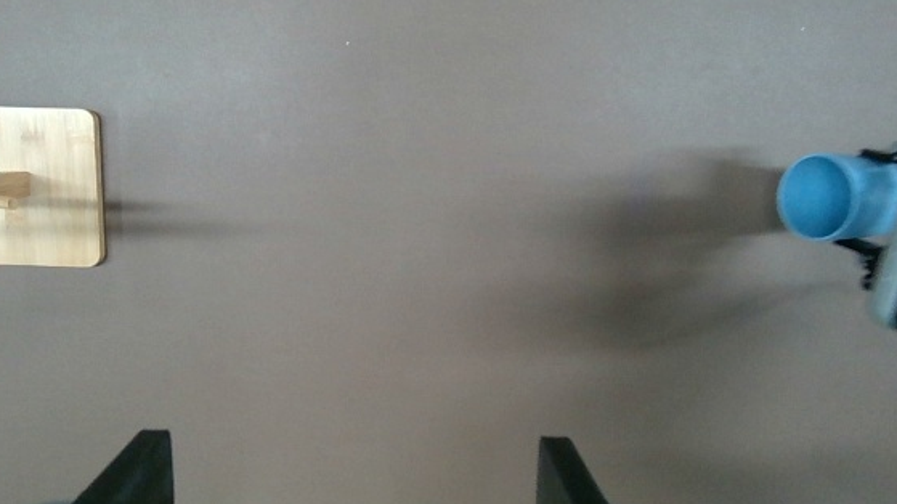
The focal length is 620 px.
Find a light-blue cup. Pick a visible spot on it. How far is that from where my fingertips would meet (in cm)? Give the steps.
Where the fingertips would meet: at (355, 471), depth ≈ 16.4 cm
Light-blue cup: at (833, 196), depth ≈ 47.4 cm
Ahead = object depth − fingertip depth = 47.4 − 16.4 = 31.0 cm
Right of the fingertips ≈ 34.7 cm
Down from the fingertips ≈ -9.3 cm
Straight-line distance = √(ahead² + right² + down²) = √(31.0² + 34.7² + (-9.3)²) = 47.5 cm
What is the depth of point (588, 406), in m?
0.68
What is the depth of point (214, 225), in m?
0.64
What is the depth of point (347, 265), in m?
0.65
